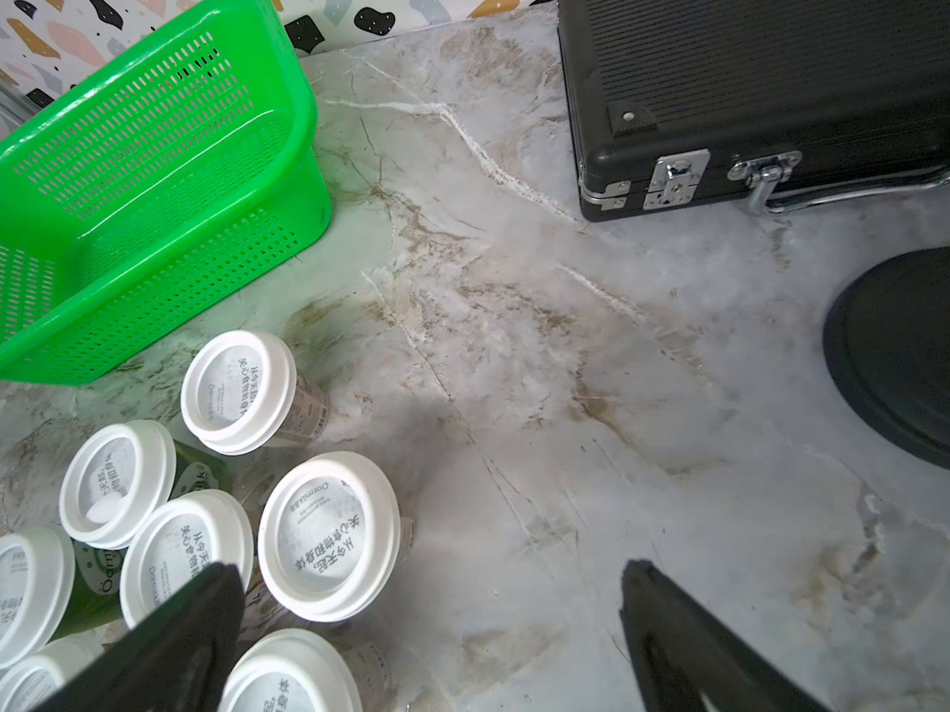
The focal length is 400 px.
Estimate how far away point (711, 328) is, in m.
0.24
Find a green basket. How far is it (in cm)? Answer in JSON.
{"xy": [152, 194], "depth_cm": 45.0}
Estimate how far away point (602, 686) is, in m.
0.20
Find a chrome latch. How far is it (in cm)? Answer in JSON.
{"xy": [679, 169], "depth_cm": 23.4}
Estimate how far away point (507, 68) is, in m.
0.37
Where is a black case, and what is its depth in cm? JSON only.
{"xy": [857, 95], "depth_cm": 20.4}
